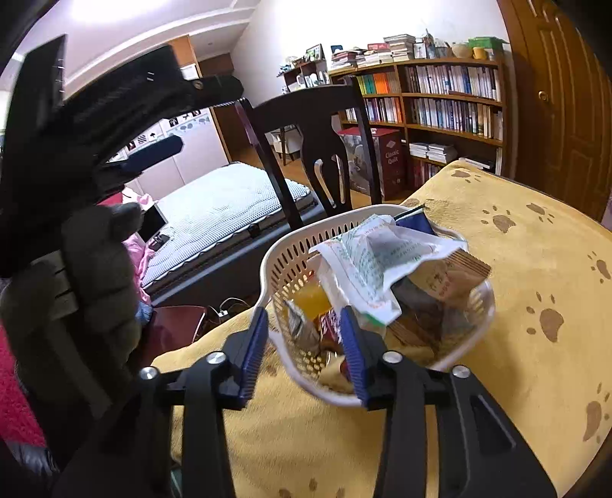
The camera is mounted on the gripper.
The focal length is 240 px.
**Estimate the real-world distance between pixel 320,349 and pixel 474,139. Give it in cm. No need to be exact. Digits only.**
167

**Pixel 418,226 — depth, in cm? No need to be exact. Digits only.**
19

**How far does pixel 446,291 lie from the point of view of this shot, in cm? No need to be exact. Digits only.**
14

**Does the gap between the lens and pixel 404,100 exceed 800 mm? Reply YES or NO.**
YES.

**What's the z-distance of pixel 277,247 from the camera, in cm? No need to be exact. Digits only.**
22

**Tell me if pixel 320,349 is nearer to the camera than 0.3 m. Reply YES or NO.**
YES.

